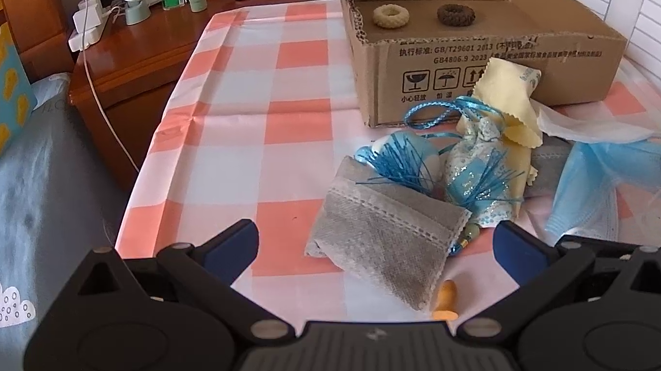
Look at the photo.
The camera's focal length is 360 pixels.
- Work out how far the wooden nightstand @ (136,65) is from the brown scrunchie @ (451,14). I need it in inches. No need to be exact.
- ~19in
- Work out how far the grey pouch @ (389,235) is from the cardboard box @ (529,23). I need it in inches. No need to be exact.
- ~14in
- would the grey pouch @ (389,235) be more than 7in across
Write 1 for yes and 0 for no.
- 0
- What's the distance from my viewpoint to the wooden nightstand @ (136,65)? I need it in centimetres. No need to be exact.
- ~48cm
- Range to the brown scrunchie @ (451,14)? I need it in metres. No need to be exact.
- ~0.40m
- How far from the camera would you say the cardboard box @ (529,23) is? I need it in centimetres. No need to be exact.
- ~43cm
